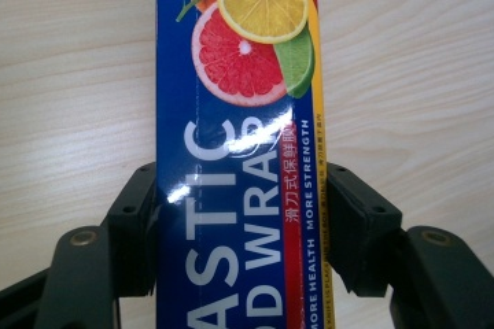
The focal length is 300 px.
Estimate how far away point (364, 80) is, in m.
0.243
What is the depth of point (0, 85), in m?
0.187
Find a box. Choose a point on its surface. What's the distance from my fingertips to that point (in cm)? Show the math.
Where the fingertips would meet: pixel (235, 184), depth ≈ 11.4 cm
Box: pixel (244, 272), depth ≈ 8.3 cm
Forward = object depth - fingertip depth = 8.3 - 11.4 = -3.1 cm
Right of the fingertips ≈ 0.0 cm
Down from the fingertips ≈ 2.3 cm
Straight-line distance = √(forward² + right² + down²) = √((-3.1)² + 0.0² + 2.3²) = 3.9 cm
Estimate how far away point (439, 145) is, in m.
0.256
